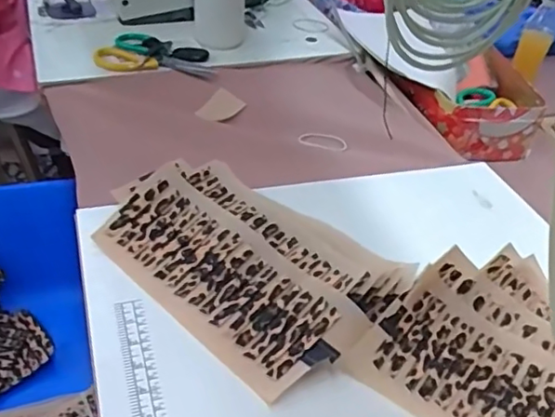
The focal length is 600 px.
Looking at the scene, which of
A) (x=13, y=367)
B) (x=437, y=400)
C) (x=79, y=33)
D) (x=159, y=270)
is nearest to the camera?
(x=437, y=400)

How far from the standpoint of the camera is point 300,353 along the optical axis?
50.9cm

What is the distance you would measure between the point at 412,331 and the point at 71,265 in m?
0.567

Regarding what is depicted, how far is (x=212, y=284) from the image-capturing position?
559mm

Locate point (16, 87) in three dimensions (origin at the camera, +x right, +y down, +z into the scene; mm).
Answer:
(-539, -250, 1232)

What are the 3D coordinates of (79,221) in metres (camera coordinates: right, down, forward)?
(-0.214, 0.015, 0.644)

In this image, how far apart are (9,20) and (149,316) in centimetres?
92.1

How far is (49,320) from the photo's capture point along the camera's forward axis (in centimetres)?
89.4

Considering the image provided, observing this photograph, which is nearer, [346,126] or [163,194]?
[163,194]

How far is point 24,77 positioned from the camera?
1.231m

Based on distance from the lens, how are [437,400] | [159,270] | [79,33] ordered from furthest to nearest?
[79,33], [159,270], [437,400]

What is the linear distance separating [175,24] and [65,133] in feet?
0.994

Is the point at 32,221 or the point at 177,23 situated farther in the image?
the point at 177,23

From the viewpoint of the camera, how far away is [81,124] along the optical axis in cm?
87.5

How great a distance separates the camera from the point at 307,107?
2.891 ft

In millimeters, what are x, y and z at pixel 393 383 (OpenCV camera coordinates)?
(99, 148, 509)

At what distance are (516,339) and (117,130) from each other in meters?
0.602

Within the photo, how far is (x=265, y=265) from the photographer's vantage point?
0.574m

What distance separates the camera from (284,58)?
98.5 centimetres

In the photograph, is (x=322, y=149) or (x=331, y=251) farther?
(x=322, y=149)

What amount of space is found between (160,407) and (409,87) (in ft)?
2.353

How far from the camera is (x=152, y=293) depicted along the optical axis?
563 mm

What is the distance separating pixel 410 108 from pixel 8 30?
2.671ft
